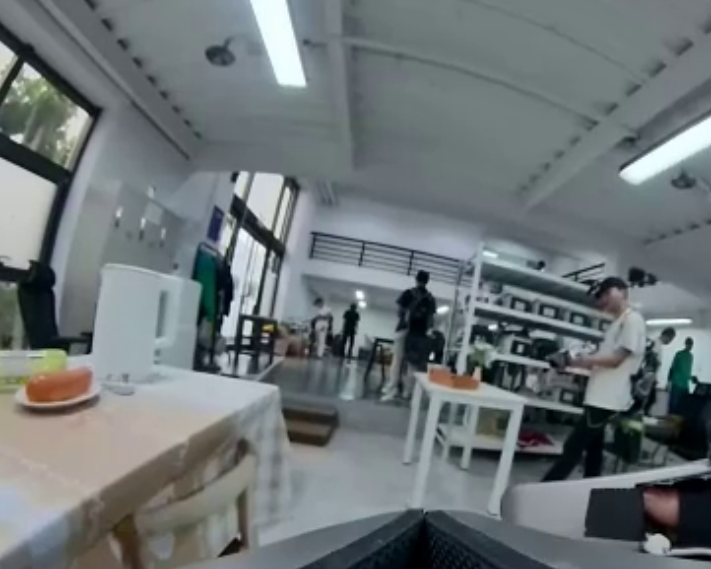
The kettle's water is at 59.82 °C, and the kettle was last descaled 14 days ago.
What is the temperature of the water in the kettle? The water in the kettle is at 59.82 °C.
Is the chair located at (186, 501) nearer to the camera than the spot at pixel (335, 144), or the other way round? Reply in plain English. The chair located at (186, 501) is the nearer one.
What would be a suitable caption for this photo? People stand around a bright, high-ceilinged workspace with tables and metal shelving.
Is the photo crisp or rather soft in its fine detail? Rather soft and blurry
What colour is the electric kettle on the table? White
